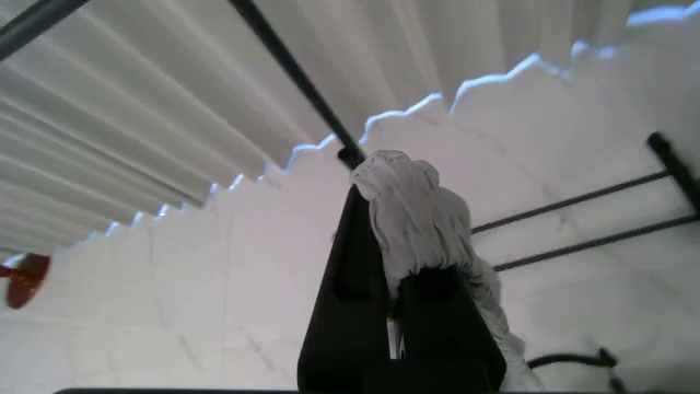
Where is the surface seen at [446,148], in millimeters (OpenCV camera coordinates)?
(380, -197, 1365)

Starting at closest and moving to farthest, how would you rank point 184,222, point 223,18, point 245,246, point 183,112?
point 223,18 < point 183,112 < point 245,246 < point 184,222

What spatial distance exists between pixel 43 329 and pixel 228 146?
1.54m

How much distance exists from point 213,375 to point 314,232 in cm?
67.9

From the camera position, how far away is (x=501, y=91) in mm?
1367

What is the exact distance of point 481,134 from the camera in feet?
4.35

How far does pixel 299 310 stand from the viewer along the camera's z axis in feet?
4.43

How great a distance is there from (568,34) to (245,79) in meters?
1.11

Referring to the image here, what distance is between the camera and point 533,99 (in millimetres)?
1299

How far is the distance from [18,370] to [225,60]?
2026 millimetres

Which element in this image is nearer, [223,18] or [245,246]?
[223,18]

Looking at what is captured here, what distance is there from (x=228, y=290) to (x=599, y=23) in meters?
1.72

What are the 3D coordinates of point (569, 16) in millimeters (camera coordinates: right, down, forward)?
(700, -579, 1113)

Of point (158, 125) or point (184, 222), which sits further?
point (184, 222)

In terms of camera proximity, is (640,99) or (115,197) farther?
(115,197)

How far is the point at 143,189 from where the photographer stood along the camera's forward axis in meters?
1.73

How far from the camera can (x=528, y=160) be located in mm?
1213

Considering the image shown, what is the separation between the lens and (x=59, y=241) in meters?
2.06

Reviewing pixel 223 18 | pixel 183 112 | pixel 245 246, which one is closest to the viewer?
pixel 223 18

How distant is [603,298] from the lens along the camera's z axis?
970mm

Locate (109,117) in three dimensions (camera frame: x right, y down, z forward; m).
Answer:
(-0.906, -0.311, 1.334)

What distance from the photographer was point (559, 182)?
3.740ft

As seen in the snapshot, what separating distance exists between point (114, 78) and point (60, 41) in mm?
165
